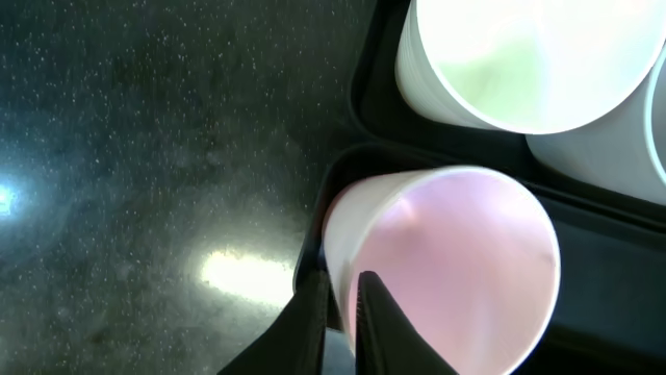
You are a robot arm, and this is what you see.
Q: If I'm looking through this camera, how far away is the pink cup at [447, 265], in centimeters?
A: 14.7 cm
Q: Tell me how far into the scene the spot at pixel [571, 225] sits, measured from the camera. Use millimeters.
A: 190 mm
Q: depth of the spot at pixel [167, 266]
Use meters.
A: 0.190 m
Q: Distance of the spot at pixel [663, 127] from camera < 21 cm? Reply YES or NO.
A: YES
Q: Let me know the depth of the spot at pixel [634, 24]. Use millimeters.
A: 103 mm
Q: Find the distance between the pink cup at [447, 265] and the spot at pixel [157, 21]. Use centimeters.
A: 19.2 cm
